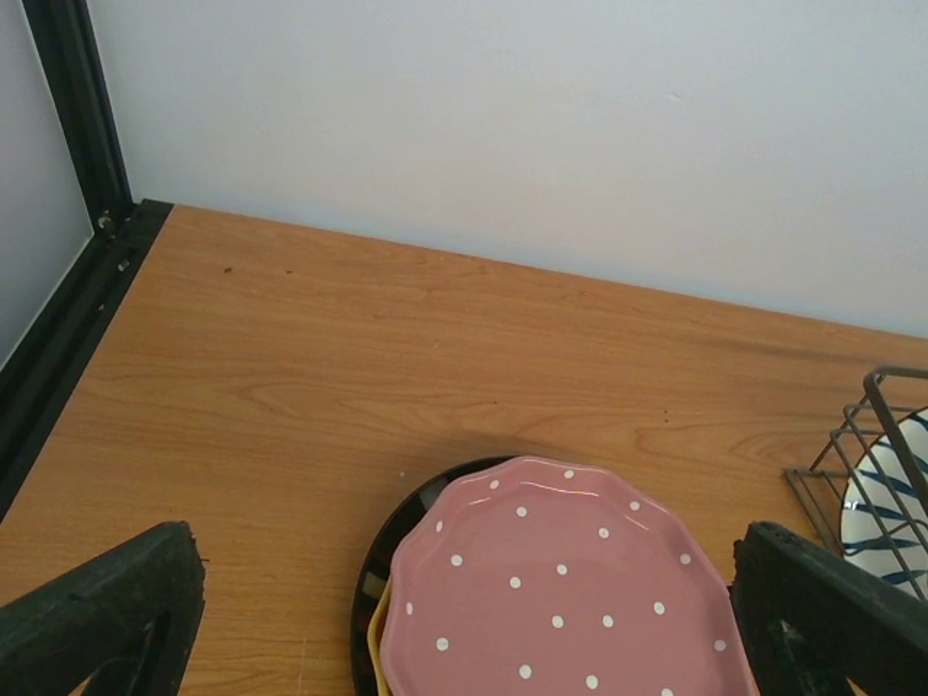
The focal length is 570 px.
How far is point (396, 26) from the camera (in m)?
0.426
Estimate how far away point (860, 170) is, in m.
0.518
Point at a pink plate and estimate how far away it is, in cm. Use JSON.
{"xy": [545, 580], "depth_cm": 32.0}
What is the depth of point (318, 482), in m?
0.378
